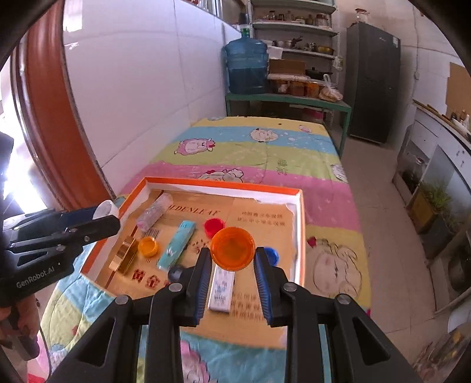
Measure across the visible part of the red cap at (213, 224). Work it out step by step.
True span ~ 3.1 cm
Endpoints: (205, 233), (220, 219)
Span in pixels = sqrt((220 - 205)**2 + (233 - 219)**2) = 21 px
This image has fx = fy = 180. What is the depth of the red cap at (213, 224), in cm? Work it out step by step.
Depth = focal length * true span / span in pixels = 180 * 3.1 / 21 = 26.6 cm
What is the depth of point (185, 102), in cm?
59.5
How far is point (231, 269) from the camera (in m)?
0.115
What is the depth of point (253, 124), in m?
0.585
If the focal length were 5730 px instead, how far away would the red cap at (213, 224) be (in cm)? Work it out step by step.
Depth = focal length * true span / span in pixels = 5730 * 3.1 / 21 = 845.9 cm
